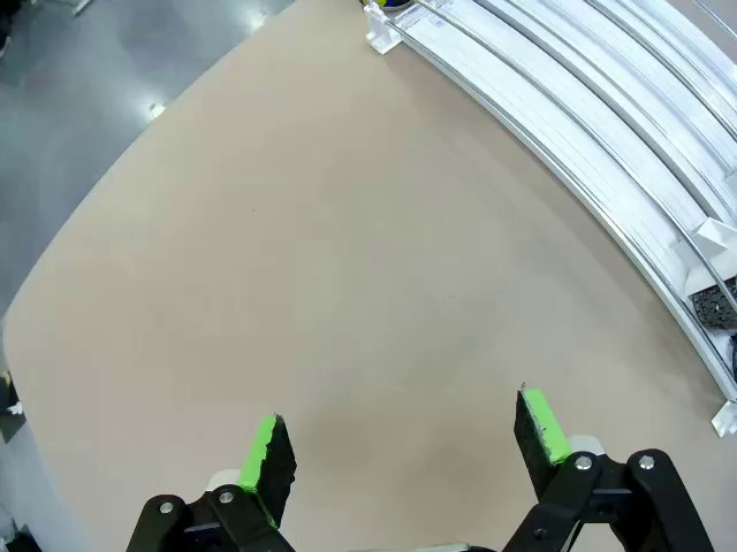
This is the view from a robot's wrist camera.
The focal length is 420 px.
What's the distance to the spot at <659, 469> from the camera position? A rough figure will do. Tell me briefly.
The spot at <659, 469> sits about 3 inches away.

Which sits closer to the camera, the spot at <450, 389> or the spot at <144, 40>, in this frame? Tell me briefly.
The spot at <450, 389> is nearer.

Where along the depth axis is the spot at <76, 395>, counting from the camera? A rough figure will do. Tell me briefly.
Looks like 12 inches.

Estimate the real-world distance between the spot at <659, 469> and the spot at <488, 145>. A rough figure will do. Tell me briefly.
Best guess: 8 inches.

